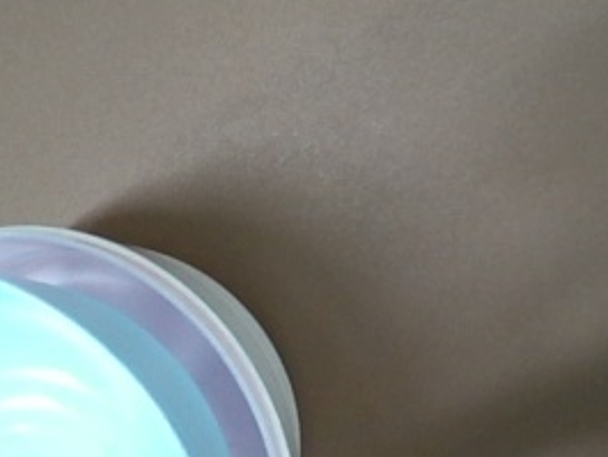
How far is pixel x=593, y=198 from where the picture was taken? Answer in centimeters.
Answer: Roughly 20.7 cm.
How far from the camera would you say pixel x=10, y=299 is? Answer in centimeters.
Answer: Roughly 17.9 cm.
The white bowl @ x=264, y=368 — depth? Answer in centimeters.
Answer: Roughly 21.9 cm.
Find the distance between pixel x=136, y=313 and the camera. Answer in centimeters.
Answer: Roughly 20.1 cm.
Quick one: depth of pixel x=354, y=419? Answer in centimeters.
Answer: Roughly 22.7 cm.
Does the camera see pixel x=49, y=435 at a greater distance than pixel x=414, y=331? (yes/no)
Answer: No.
